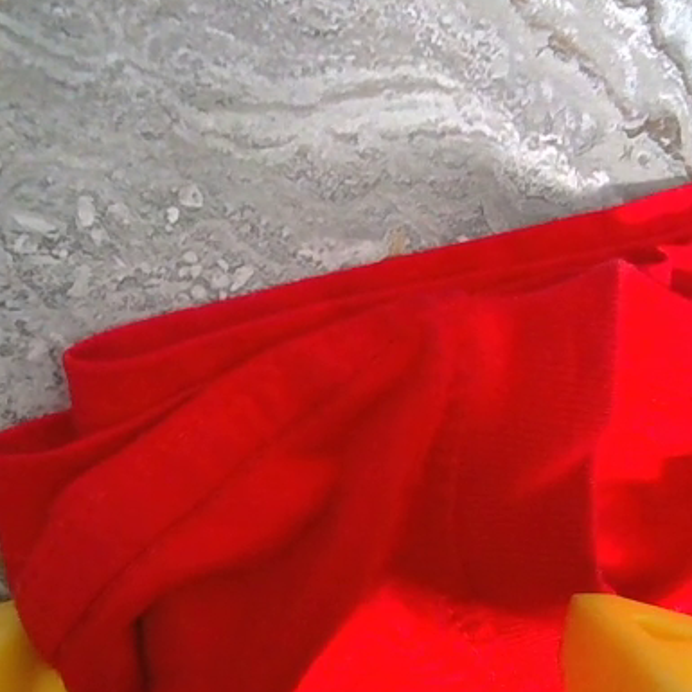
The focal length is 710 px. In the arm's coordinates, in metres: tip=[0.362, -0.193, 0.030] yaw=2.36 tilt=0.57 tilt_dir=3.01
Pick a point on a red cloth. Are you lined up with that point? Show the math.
Red cloth: at (304, 529)
Spot straight below the gripper: (313, 634)
Gap right in the image ~ -0.001 m
Gap up in the image ~ 0.015 m
Image right, in the arm's axes = (cos(yaw), sin(yaw)) = (cos(2.36), sin(2.36)) = (-0.710, 0.704)
Image up, in the arm's axes = (-sin(yaw), cos(yaw)) = (-0.704, -0.710)
Move = gap right * image right + gap up * image up = -0.001 * (-0.710, 0.704) + 0.015 * (-0.704, -0.710) = (-0.010, -0.011) m
Goal = tip + move = (0.362, -0.193) + (-0.010, -0.011) = (0.352, -0.204) m
Distance to move = sqrt((-0.010)**2 + (-0.011)**2) = 0.015 m
Lined up (within 0.02 m)? 0.015 < 0.02, so yes
